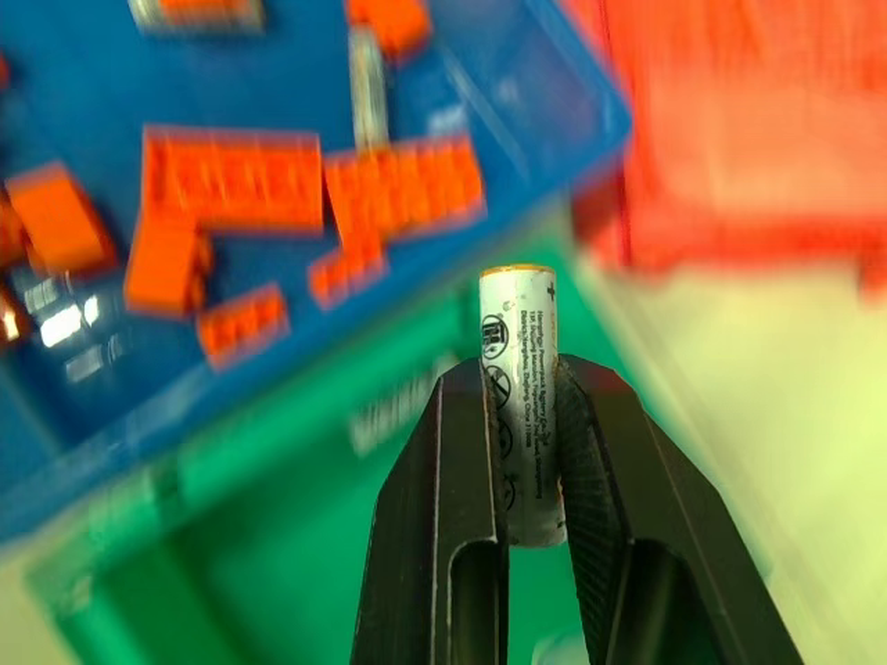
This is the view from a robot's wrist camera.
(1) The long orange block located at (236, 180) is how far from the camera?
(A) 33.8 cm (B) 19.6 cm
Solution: (B) 19.6 cm
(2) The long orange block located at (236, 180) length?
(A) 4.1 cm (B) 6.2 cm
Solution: (B) 6.2 cm
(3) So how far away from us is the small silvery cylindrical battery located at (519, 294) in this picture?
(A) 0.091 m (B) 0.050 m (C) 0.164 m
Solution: (A) 0.091 m
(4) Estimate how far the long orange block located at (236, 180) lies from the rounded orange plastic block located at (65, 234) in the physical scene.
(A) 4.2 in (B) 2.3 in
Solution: (B) 2.3 in
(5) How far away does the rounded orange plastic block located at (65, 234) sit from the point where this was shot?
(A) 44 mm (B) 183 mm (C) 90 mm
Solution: (B) 183 mm
